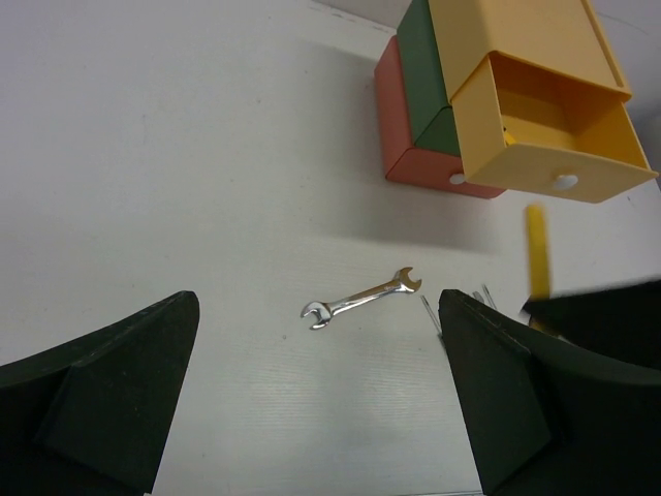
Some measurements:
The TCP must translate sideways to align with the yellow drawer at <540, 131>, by 9 inches right.
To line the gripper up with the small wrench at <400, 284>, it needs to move 3 inches right.
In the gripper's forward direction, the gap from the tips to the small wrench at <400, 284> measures 7 inches.
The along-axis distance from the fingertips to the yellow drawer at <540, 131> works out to 12 inches.
